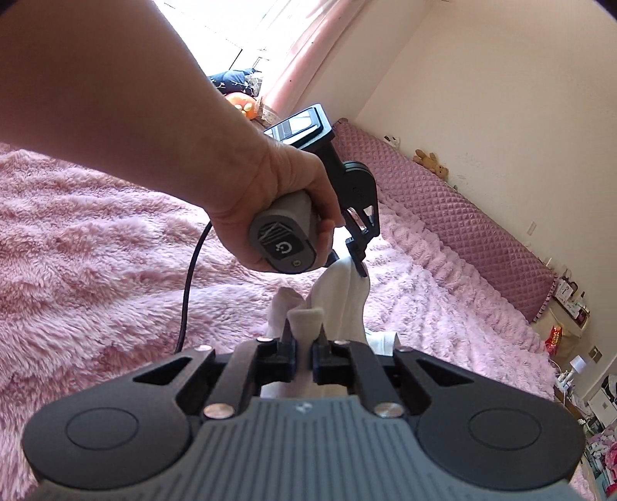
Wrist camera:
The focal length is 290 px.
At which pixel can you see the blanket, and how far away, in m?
(96, 239), 0.25 m
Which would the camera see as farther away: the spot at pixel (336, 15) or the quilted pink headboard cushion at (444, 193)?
the quilted pink headboard cushion at (444, 193)
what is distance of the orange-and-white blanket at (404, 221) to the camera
not in this picture
